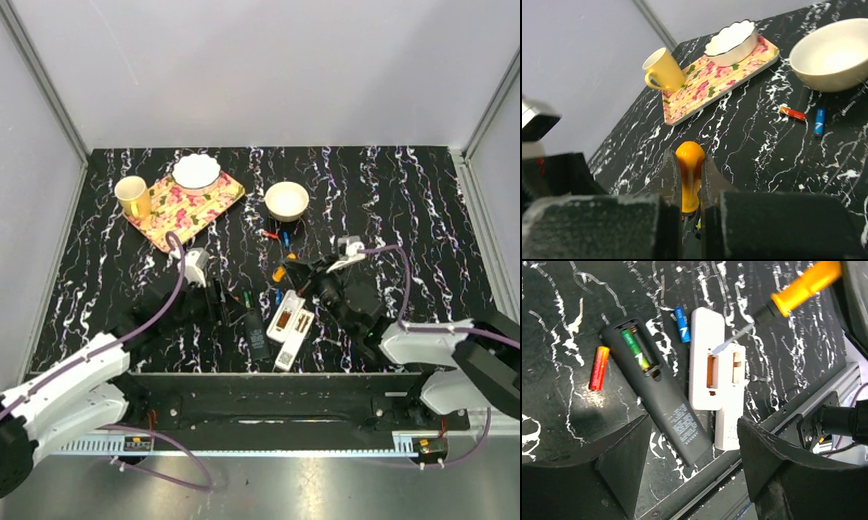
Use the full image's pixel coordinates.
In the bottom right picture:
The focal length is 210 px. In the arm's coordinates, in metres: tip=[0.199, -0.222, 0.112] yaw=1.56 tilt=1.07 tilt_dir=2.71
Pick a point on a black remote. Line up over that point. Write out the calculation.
Black remote: pixel (664, 405)
Spot straight below the gripper: (637, 414)
Error right in the picture ≈ 0.023 m
Error up in the picture ≈ 0.009 m
Picture right, in the arm's axes = (cos(yaw), sin(yaw)) = (cos(1.56), sin(1.56)) = (0.011, 1.000)
Picture up, in the arm's axes = (-sin(yaw), cos(yaw)) = (-1.000, 0.011)
Move = error right × picture right + error up × picture up = 0.023 × (0.011, 1.000) + 0.009 × (-1.000, 0.011) = (-0.009, 0.023) m
New position = tip + move = (0.199, -0.222) + (-0.009, 0.023) = (0.190, -0.199) m
Length of the move = √((-0.009)² + 0.023²) = 0.025 m
Lined up before moving (within 0.02 m)? 0.025 ≥ 0.02, so no
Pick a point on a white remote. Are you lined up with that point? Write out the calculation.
White remote: pixel (707, 342)
Spot straight below the gripper: (637, 414)
Error right in the picture ≈ 0.081 m
Error up in the picture ≈ 0.091 m
Picture right, in the arm's axes = (cos(yaw), sin(yaw)) = (cos(1.56), sin(1.56)) = (0.011, 1.000)
Picture up, in the arm's axes = (-sin(yaw), cos(yaw)) = (-1.000, 0.011)
Move = error right × picture right + error up × picture up = 0.081 × (0.011, 1.000) + 0.091 × (-1.000, 0.011) = (-0.090, 0.082) m
New position = tip + move = (0.199, -0.222) + (-0.090, 0.082) = (0.109, -0.140) m
Length of the move = √((-0.090)² + 0.082²) = 0.122 m
Lined up (within 0.02 m)? 0.122 ≥ 0.02, so no
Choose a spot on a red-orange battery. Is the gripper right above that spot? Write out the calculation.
Red-orange battery: pixel (598, 368)
Spot straight below the gripper: (637, 414)
Error right in the picture ≈ -0.043 m
Error up in the picture ≈ 0.046 m
Picture right, in the arm's axes = (cos(yaw), sin(yaw)) = (cos(1.56), sin(1.56)) = (0.011, 1.000)
Picture up, in the arm's axes = (-sin(yaw), cos(yaw)) = (-1.000, 0.011)
Move = error right × picture right + error up × picture up = -0.043 × (0.011, 1.000) + 0.046 × (-1.000, 0.011) = (-0.046, -0.042) m
New position = tip + move = (0.199, -0.222) + (-0.046, -0.042) = (0.153, -0.264) m
Length of the move = √((-0.046)² + (-0.042)²) = 0.062 m
Lined up (within 0.02 m)? 0.062 ≥ 0.02, so no
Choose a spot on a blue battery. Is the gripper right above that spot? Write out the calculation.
Blue battery: pixel (681, 317)
Spot straight below the gripper: (637, 414)
Error right in the picture ≈ 0.047 m
Error up in the picture ≈ 0.119 m
Picture right, in the arm's axes = (cos(yaw), sin(yaw)) = (cos(1.56), sin(1.56)) = (0.011, 1.000)
Picture up, in the arm's axes = (-sin(yaw), cos(yaw)) = (-1.000, 0.011)
Move = error right × picture right + error up × picture up = 0.047 × (0.011, 1.000) + 0.119 × (-1.000, 0.011) = (-0.118, 0.048) m
New position = tip + move = (0.199, -0.222) + (-0.118, 0.048) = (0.081, -0.174) m
Length of the move = √((-0.118)² + 0.048²) = 0.127 m
Lined up (within 0.02 m)? 0.127 ≥ 0.02, so no
